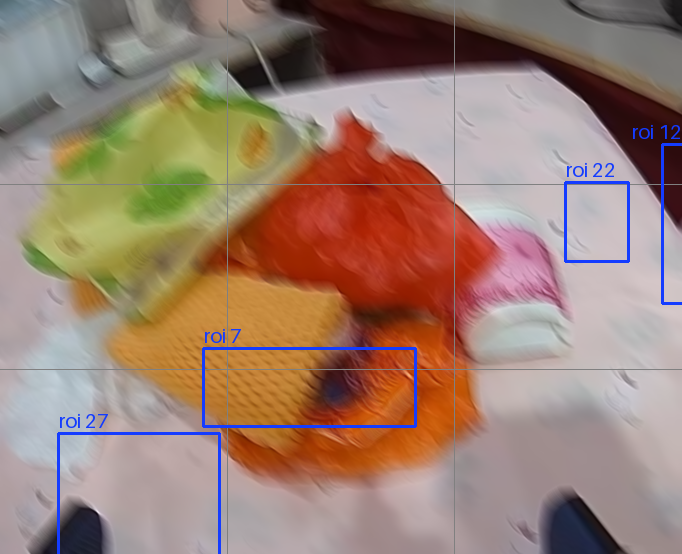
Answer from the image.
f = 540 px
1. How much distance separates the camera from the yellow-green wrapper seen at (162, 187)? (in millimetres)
In this image, the depth of the yellow-green wrapper seen at (162, 187) is roughly 274mm.
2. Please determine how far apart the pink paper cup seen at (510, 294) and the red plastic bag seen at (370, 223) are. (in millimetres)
The Euclidean distance from the pink paper cup seen at (510, 294) to the red plastic bag seen at (370, 223) measures 84mm.
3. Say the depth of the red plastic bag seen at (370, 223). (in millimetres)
The red plastic bag seen at (370, 223) is at a depth of 257mm.
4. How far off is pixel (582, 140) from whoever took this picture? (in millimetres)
The z-distance from the camera to pixel (582, 140) is 432mm.
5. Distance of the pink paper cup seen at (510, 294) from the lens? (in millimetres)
The pink paper cup seen at (510, 294) sits 274mm from the camera.
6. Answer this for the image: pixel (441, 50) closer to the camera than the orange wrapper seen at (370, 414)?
No
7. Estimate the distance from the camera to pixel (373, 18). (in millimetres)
The estimated depth of pixel (373, 18) from the camera is 802mm.
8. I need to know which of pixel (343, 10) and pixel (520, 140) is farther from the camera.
Looking at pixel (343, 10) and pixel (520, 140), the one further back is pixel (343, 10).
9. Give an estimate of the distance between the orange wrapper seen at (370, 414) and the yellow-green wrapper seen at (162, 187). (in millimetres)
The orange wrapper seen at (370, 414) and the yellow-green wrapper seen at (162, 187) sit about 159mm from each other.
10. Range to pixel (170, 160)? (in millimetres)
The z-distance from the camera to pixel (170, 160) is 279mm.
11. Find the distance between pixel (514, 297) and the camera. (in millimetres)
The camera's distance to pixel (514, 297) comes out to 271mm.
